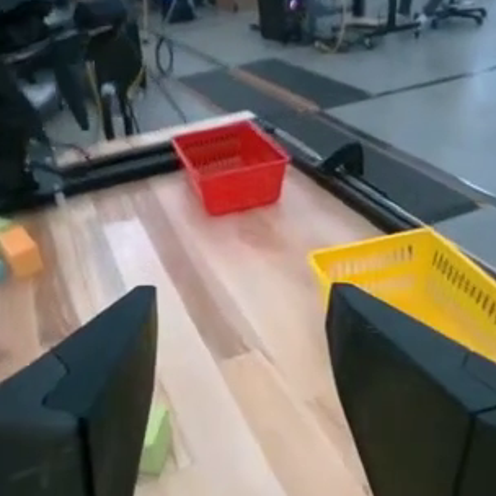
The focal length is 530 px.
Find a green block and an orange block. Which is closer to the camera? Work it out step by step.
Green block: pixel (155, 462), depth ≈ 33.1 cm
Orange block: pixel (20, 253), depth ≈ 55.5 cm
Depths: 33.1 < 55.5
Answer: green block
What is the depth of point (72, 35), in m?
0.447
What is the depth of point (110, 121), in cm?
150.4
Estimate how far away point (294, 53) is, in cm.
487.4
